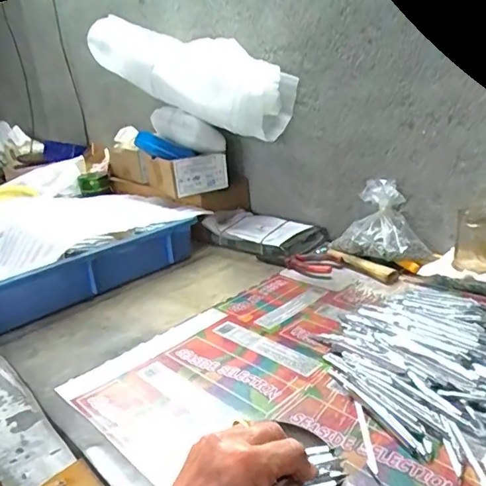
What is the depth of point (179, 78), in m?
0.810
